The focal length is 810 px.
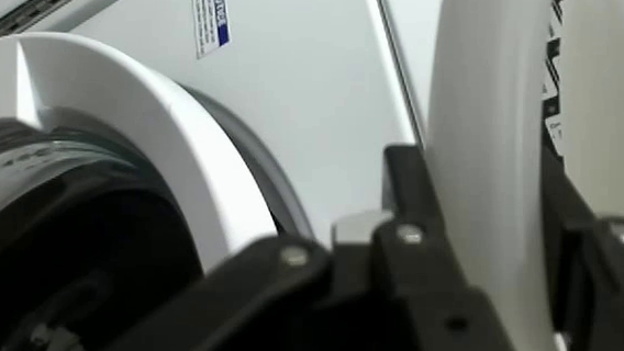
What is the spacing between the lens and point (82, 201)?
0.60 meters

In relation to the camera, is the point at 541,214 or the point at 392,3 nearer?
the point at 541,214

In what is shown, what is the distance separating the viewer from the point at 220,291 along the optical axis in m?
0.11

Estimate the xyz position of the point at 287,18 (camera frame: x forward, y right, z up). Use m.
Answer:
(0.537, -0.017, 0.107)

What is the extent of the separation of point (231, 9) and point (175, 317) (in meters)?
0.48

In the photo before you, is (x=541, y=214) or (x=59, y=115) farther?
(x=59, y=115)

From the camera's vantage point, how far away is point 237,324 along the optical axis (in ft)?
0.35

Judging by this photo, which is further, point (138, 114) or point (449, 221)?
point (138, 114)

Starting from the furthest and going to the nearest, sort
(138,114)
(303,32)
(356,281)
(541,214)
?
(303,32) > (138,114) > (541,214) > (356,281)

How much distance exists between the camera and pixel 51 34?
0.52 m

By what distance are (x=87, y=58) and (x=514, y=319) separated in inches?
16.03

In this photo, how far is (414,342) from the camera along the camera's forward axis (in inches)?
3.76

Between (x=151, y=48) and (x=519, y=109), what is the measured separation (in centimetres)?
49.2

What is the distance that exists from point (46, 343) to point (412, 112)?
0.37 metres

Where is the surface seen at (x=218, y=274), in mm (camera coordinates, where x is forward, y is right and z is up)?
(117, -13, -14)

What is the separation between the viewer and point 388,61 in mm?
475

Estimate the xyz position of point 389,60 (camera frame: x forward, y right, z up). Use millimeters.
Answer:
(475, 46, 69)

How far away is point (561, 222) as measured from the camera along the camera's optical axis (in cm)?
13.7

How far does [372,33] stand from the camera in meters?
0.49

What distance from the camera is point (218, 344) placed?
0.10 metres

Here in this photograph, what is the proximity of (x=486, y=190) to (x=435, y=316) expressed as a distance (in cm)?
5.1

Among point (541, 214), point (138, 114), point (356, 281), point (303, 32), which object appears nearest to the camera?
point (356, 281)

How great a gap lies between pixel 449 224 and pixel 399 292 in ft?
0.14
